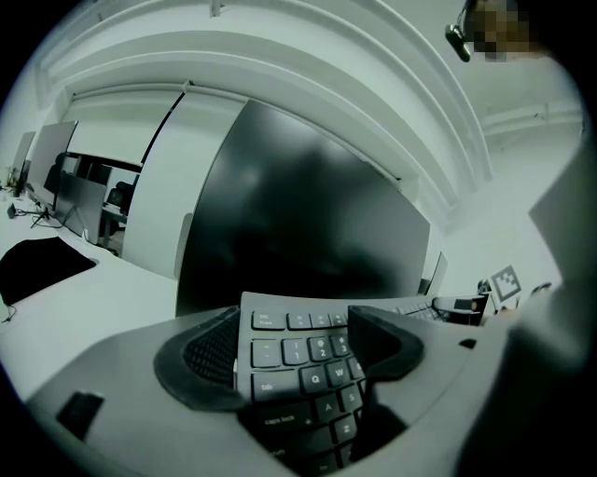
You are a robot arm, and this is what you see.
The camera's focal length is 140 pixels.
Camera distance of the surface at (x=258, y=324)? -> Depth: 84 mm.
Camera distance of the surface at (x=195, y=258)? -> Depth: 132 mm.
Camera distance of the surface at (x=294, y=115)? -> Depth: 724 mm.
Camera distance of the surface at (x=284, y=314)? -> Depth: 98 mm.
